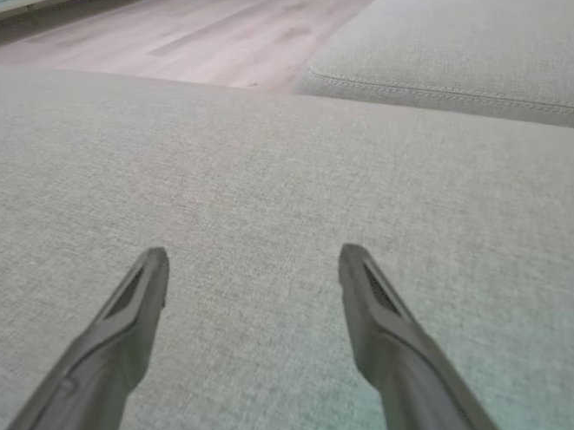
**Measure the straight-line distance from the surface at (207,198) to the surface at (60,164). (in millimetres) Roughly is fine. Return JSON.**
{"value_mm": 94}

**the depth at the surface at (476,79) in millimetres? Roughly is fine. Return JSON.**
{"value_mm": 445}

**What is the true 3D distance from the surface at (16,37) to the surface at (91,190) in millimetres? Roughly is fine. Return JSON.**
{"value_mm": 2358}

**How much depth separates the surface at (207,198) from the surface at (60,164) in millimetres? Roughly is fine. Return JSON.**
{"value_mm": 31}

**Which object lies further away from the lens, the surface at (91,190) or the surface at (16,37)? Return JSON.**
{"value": "surface at (16,37)"}

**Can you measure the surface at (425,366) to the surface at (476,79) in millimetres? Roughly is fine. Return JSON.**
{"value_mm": 436}

